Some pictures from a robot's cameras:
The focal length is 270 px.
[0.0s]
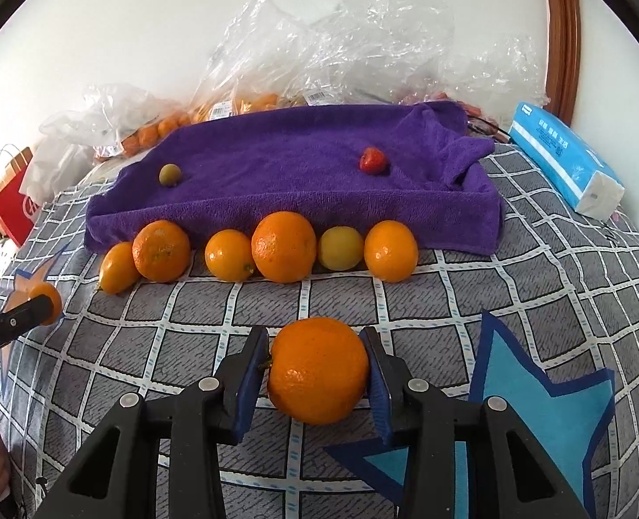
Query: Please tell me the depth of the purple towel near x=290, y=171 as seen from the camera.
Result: 24.1 cm
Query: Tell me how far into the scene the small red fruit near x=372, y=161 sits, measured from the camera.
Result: 21.5 cm
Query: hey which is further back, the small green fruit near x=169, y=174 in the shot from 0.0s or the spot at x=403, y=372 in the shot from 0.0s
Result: the small green fruit near x=169, y=174 in the shot from 0.0s
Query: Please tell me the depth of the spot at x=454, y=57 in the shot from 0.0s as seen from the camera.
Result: 32.3 cm
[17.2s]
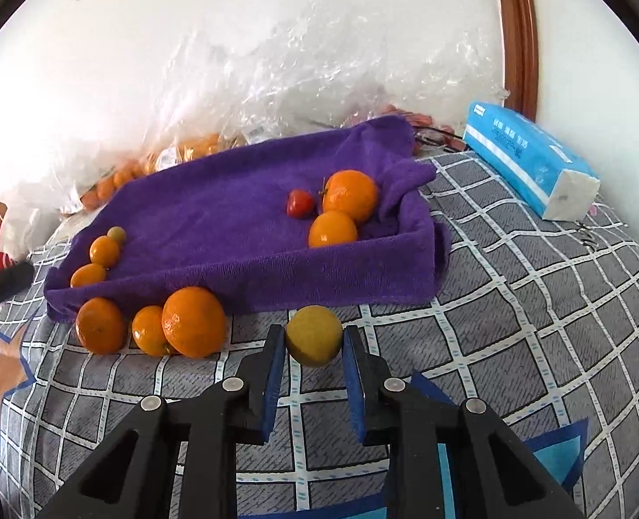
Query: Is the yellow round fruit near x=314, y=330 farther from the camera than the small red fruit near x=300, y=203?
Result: no
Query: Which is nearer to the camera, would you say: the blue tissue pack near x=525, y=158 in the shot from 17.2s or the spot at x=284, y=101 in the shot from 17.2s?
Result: the blue tissue pack near x=525, y=158 in the shot from 17.2s
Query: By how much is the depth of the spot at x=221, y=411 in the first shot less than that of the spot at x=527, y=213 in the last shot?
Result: 11.4 cm
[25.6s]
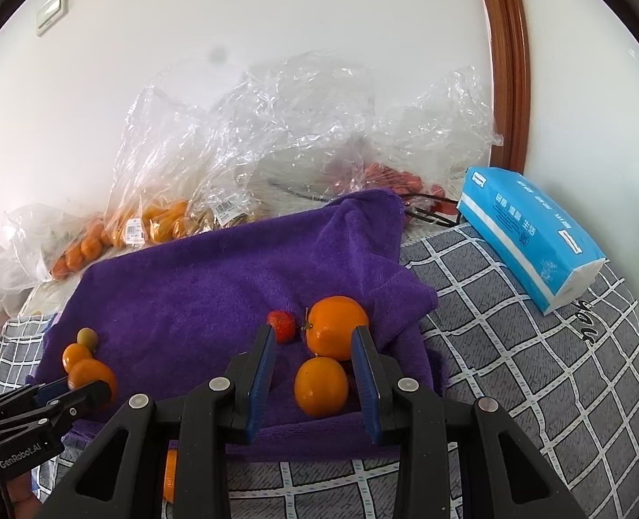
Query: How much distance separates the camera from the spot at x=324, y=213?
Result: 26.8 cm
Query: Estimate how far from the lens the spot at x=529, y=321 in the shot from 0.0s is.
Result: 11.8 cm
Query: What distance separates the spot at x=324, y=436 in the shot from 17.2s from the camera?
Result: 10.2 cm
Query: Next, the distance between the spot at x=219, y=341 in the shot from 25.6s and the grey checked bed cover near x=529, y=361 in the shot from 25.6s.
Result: 23.1 cm
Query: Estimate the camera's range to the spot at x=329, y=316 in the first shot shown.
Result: 14.0 cm
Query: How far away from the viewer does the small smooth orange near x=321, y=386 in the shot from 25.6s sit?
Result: 13.6 cm
